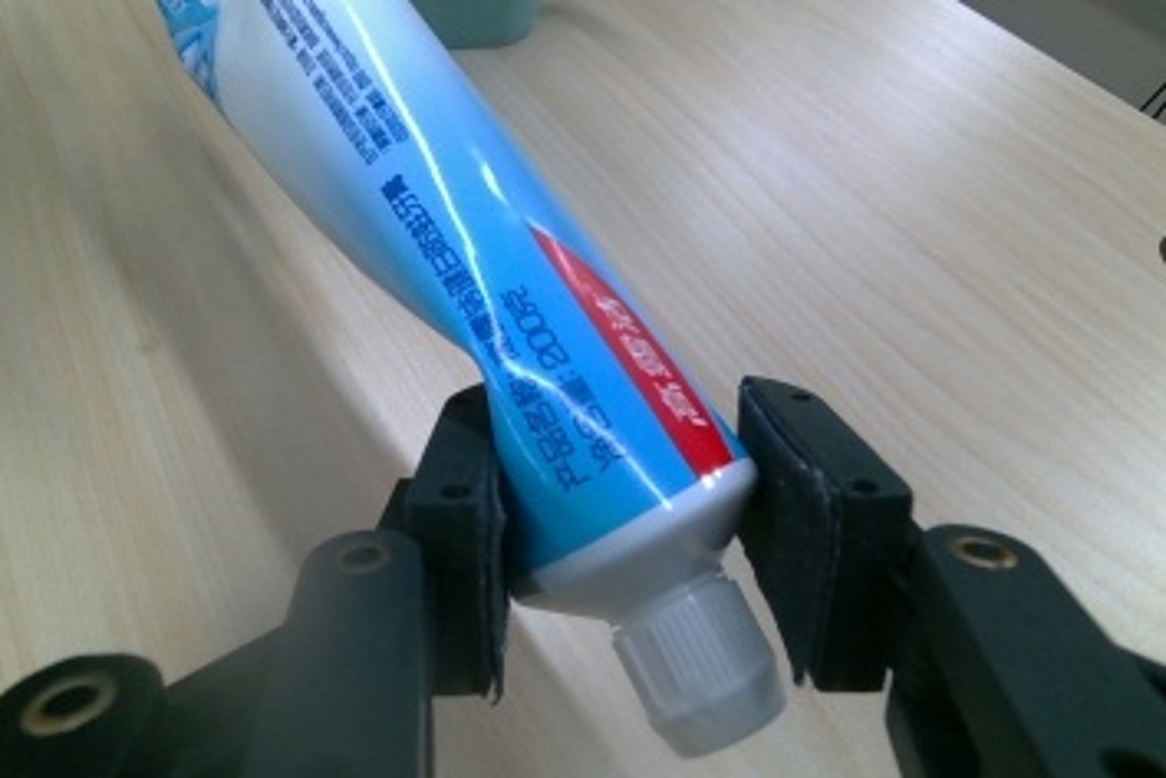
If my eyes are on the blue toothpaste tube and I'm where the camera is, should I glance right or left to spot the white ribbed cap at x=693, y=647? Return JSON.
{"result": "right"}
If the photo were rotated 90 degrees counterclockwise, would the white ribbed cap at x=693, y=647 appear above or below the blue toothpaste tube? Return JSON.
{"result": "above"}
